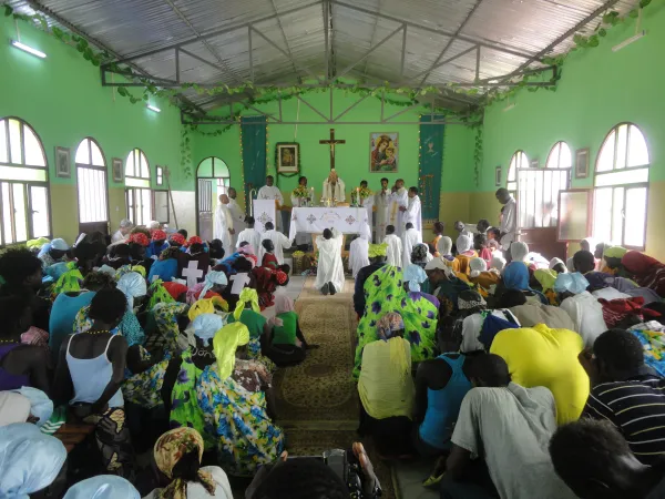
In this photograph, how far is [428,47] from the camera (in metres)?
9.91

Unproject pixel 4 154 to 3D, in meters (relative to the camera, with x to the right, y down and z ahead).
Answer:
(-4.31, -1.25, 6.33)

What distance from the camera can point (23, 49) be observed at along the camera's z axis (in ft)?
21.5

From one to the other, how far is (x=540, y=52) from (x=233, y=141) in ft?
28.4

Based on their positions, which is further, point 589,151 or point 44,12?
point 589,151

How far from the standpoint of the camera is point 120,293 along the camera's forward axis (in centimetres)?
275

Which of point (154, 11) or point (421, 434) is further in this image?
point (154, 11)

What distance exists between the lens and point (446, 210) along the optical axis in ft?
47.2

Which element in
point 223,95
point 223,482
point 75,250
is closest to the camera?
point 223,482

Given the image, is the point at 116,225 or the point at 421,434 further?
the point at 116,225

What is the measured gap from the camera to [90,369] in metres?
2.58

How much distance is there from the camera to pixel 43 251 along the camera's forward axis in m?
5.33

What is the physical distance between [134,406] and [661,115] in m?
6.67

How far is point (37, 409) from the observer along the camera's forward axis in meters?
2.15

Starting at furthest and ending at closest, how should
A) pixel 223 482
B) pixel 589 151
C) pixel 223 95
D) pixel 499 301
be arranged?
pixel 223 95
pixel 589 151
pixel 499 301
pixel 223 482

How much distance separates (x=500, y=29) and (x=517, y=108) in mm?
3109

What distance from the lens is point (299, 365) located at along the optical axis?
4562mm

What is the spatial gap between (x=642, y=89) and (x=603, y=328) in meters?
4.80

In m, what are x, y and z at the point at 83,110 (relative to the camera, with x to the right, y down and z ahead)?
(-4.28, -2.39, 8.28)

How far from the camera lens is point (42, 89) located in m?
7.06

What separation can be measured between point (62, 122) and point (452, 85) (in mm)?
6846

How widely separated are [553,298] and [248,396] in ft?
8.79

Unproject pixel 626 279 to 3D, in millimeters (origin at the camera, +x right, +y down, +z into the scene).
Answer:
(2525, 261, 4133)
